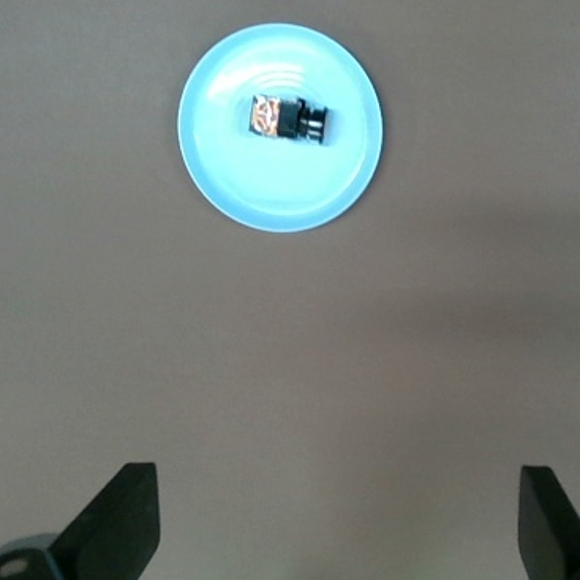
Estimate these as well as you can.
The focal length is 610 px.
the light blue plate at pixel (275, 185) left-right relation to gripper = left
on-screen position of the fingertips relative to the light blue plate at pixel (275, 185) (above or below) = below
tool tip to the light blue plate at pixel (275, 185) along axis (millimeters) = 428
